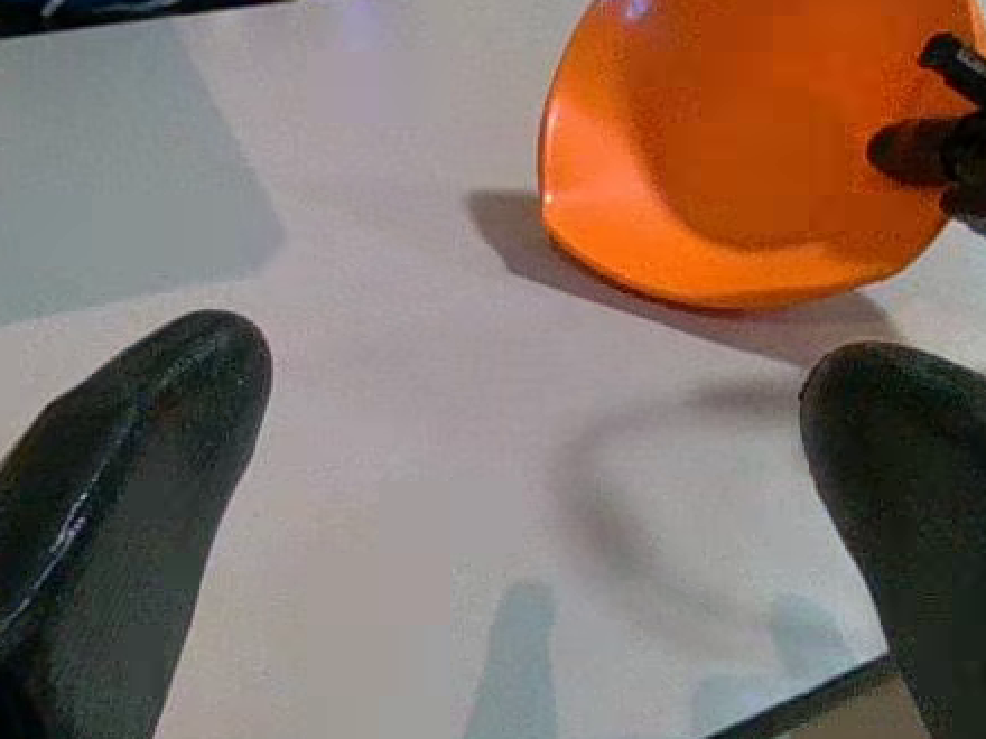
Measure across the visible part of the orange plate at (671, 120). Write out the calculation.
Actual size ≈ 16.1 cm
Opposite edges: (543, 120), (899, 120)
Apparent size = 899 - 543 = 356 px
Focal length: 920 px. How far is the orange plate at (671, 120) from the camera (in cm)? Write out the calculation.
Distance = focal length × actual size / apparent size = 920 × 16.1 / 356 = 41.6 cm
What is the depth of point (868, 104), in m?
0.41
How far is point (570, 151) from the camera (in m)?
0.45
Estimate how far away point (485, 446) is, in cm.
30.6
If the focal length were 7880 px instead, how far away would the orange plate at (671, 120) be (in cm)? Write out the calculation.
Distance = focal length × actual size / apparent size = 7880 × 16.1 / 356 = 356.4 cm
